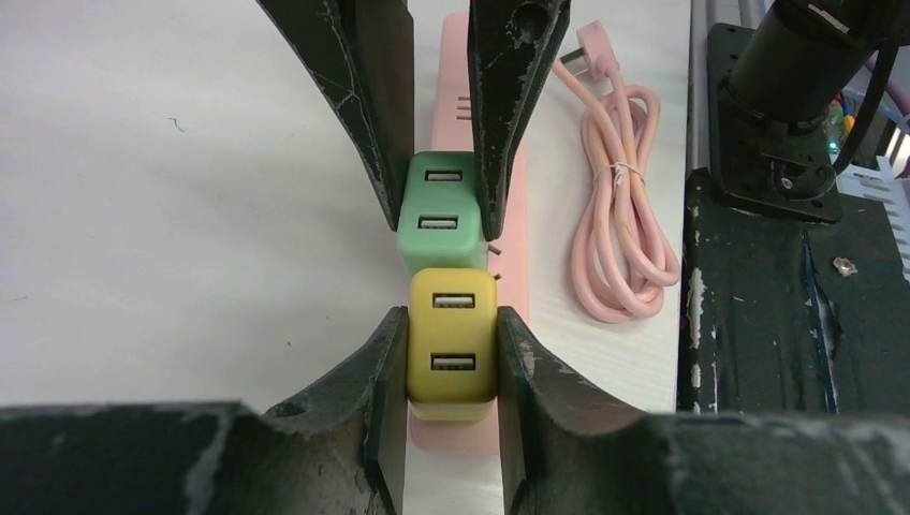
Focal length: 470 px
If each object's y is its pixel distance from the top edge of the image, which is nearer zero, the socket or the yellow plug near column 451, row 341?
the socket
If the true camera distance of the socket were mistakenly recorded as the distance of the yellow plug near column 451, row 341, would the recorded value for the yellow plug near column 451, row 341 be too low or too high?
too high
